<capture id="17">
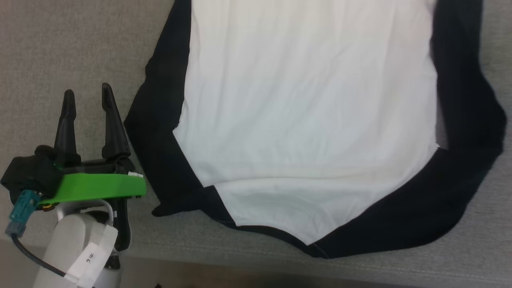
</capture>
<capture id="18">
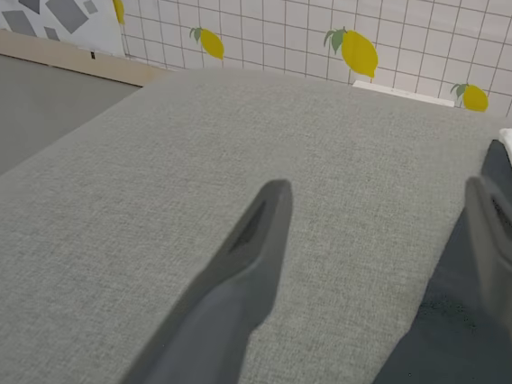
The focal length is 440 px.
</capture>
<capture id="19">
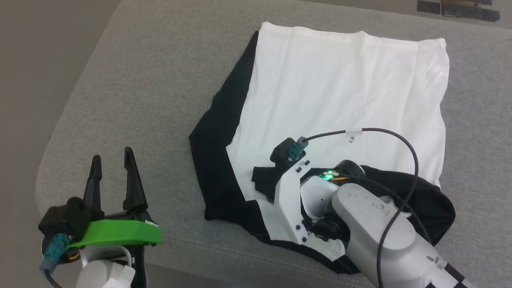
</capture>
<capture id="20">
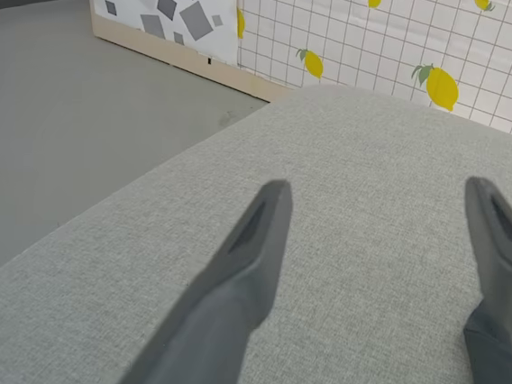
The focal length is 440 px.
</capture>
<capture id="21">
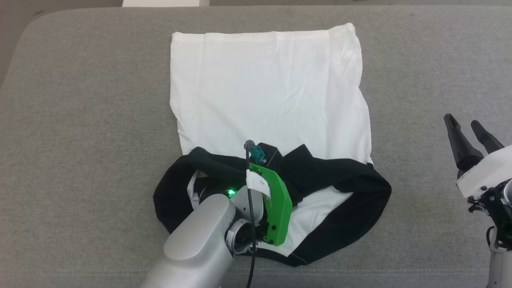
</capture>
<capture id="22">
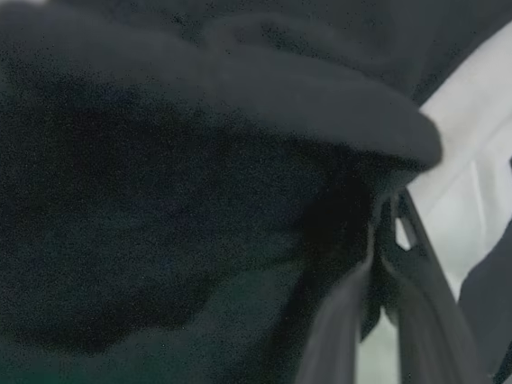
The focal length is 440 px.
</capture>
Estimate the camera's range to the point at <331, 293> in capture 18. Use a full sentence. The point at <331, 293> in capture 18 lies at roughly 0.220 metres from the camera.
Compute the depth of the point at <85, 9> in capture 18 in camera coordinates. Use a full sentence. The point at <85, 9> in capture 18 sits 1.115 metres from the camera.
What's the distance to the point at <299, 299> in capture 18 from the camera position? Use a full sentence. In camera coordinates, the point at <299, 299> in capture 18 has a depth of 0.219 metres.
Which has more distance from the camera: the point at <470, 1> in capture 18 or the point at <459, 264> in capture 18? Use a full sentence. For the point at <459, 264> in capture 18 versus the point at <470, 1> in capture 18, the deeper object is the point at <470, 1> in capture 18.
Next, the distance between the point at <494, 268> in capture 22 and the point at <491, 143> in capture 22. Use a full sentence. The straight-line distance between the point at <494, 268> in capture 22 and the point at <491, 143> in capture 22 is 0.054 metres.
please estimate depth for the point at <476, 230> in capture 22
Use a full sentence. Judging by eye, the point at <476, 230> in capture 22 is 0.138 metres from the camera.
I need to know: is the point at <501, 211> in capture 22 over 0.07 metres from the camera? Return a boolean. True
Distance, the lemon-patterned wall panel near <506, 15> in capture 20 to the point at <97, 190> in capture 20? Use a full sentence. The lemon-patterned wall panel near <506, 15> in capture 20 and the point at <97, 190> in capture 20 sit about 0.924 metres from each other.
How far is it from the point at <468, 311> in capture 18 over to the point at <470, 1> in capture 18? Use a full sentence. The Euclidean distance from the point at <468, 311> in capture 18 to the point at <470, 1> in capture 18 measures 0.736 metres.
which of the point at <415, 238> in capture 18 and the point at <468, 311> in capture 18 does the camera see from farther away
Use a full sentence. Of the point at <415, 238> in capture 18 and the point at <468, 311> in capture 18, the more distant from the viewpoint is the point at <415, 238> in capture 18.
